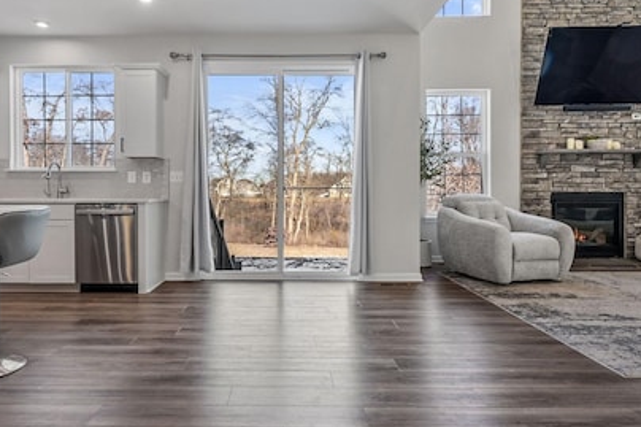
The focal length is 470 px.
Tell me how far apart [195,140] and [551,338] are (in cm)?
375

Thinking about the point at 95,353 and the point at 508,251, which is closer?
the point at 95,353

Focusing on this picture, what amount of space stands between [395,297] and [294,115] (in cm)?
228

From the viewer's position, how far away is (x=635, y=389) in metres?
2.58

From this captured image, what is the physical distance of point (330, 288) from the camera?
191 inches

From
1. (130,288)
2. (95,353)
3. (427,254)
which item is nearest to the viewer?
(95,353)

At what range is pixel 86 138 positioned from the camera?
499 cm

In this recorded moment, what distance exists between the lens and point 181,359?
2.79m

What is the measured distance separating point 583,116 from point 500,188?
4.93ft

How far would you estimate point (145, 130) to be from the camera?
474 centimetres

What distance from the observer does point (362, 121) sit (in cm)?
509

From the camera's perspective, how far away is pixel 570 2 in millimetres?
6639

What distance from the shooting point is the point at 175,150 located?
5.08 m

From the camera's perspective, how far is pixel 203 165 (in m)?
5.02

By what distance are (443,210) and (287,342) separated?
11.4 ft

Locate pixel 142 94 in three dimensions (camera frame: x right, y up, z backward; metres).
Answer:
(-1.90, 1.26, -4.70)

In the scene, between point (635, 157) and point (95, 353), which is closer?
point (95, 353)

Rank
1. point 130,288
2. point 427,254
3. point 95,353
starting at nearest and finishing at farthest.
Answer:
point 95,353
point 130,288
point 427,254

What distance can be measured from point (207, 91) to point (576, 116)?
5.06m

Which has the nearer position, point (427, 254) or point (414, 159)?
point (414, 159)

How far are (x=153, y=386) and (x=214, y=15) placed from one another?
11.6ft

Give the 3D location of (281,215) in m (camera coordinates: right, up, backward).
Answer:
(-0.46, -0.01, -5.27)

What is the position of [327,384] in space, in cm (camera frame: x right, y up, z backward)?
(2, -89, -250)
